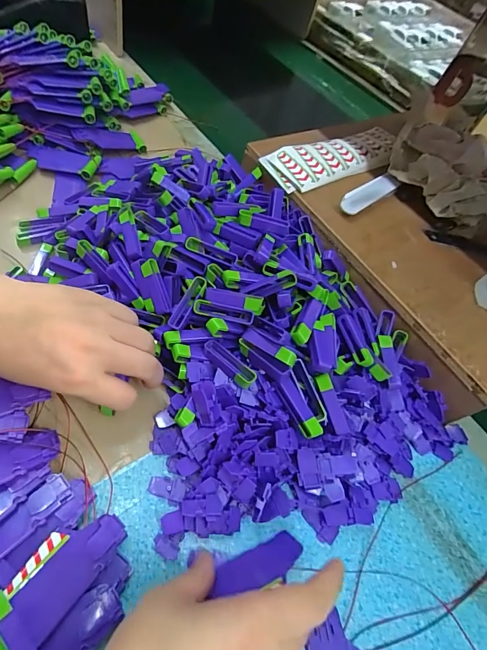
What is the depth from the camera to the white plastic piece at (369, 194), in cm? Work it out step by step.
Opposite edges: (341, 210), (395, 178)
Real size across the line of sight ≈ 6.8 cm
Apparent size = √((395 - 341)² + (210 - 178)²) = 63 px
Focal length ≈ 360 px
Distance = focal length · real size / apparent size = 360 · 6.8 / 63 = 38.9 cm
